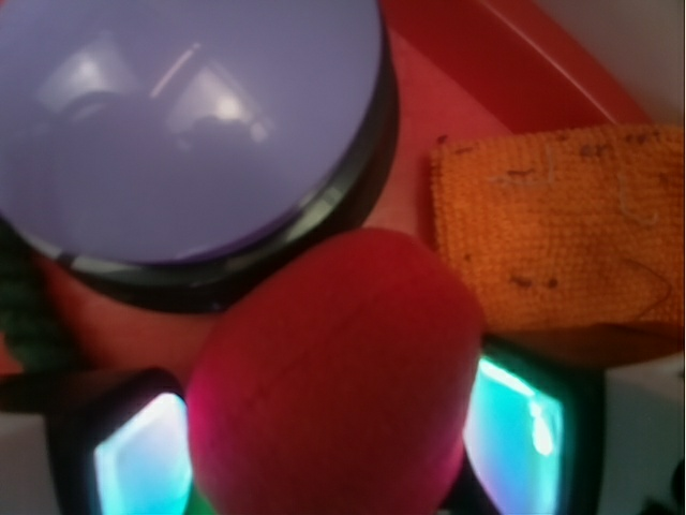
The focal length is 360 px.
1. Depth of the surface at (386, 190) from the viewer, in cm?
8.2 centimeters
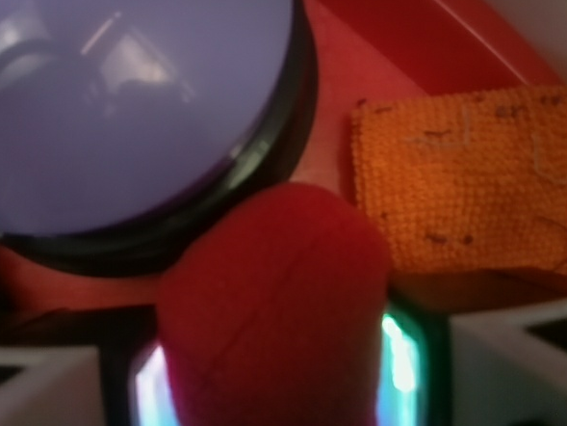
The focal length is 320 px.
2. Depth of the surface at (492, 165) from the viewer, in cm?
6.2 centimeters
